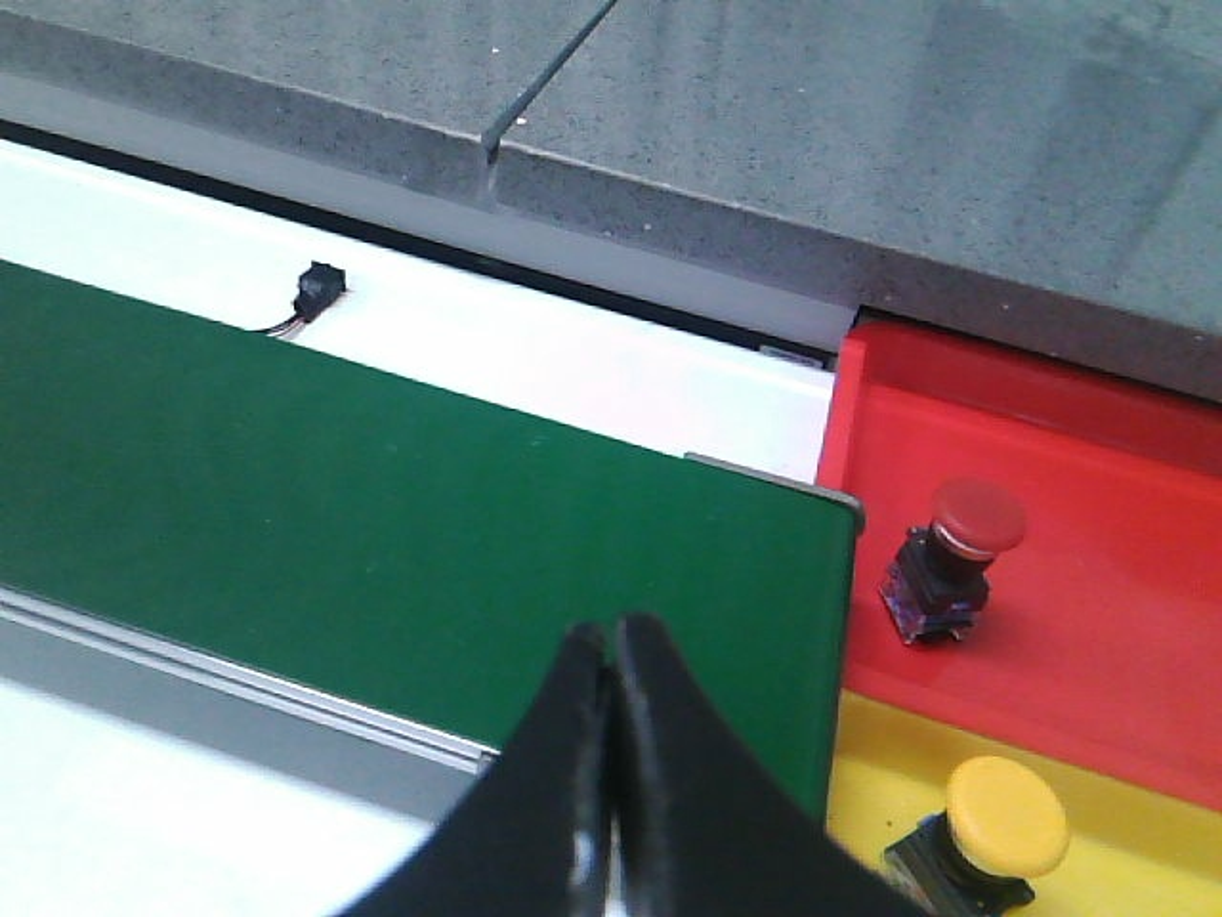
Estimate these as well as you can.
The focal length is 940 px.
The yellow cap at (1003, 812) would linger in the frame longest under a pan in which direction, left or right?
right
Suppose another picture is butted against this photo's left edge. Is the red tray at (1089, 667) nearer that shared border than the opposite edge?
no
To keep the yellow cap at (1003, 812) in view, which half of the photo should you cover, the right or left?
left
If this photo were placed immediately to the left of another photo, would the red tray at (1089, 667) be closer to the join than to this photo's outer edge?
yes
